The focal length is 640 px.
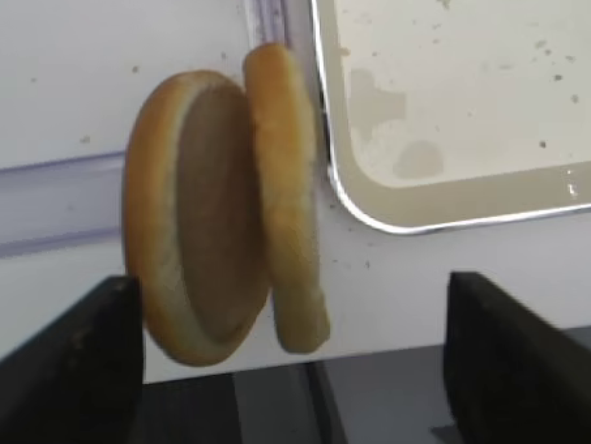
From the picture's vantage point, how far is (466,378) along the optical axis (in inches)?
4.33

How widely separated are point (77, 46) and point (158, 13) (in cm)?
3.2

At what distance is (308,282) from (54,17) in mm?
146

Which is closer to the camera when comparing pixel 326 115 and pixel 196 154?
pixel 196 154

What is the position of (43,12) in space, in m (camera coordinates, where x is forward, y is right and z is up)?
(0.226, -0.091, 0.076)

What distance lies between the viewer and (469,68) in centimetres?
23.5

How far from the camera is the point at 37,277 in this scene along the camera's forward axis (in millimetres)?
259

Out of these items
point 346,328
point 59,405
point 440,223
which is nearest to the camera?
point 59,405

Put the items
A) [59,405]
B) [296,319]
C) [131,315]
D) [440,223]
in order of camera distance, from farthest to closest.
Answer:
[440,223] > [296,319] > [131,315] > [59,405]

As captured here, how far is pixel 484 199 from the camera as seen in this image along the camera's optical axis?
0.238 meters

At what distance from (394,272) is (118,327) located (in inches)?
6.72

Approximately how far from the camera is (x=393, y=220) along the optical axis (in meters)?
0.233

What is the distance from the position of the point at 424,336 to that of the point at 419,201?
0.064m

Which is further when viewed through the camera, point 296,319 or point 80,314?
point 296,319

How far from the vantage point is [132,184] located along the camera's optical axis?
161mm

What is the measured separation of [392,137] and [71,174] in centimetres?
12.4

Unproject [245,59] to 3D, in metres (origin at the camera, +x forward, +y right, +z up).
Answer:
(0.177, -0.014, 0.046)

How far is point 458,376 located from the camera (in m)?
0.114

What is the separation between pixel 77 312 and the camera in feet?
0.333

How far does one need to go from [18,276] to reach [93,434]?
180 millimetres

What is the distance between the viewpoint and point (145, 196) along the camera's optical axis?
0.523 ft

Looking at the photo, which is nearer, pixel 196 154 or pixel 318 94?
pixel 196 154

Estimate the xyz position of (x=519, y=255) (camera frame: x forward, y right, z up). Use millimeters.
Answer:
(261, 90, -13)
